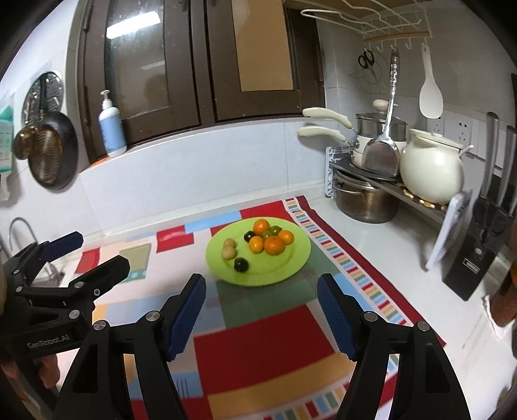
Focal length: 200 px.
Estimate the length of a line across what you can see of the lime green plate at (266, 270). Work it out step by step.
True size ≈ 21.7 cm
Edges: (205, 253), (310, 250)
Size in pixels = √((310 − 205)² + (253 − 250)²) = 105 px
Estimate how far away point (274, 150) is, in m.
0.52
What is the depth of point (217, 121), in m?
0.50
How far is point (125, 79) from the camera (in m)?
0.35
